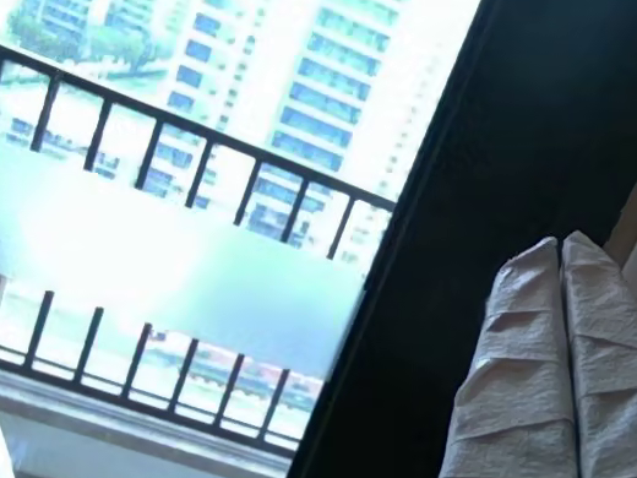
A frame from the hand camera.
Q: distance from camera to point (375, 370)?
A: The camera is 1.6 ft from point (375, 370).
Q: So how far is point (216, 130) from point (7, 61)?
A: Looks like 1.6 ft.
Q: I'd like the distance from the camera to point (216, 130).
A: Estimated at 7.0 ft.
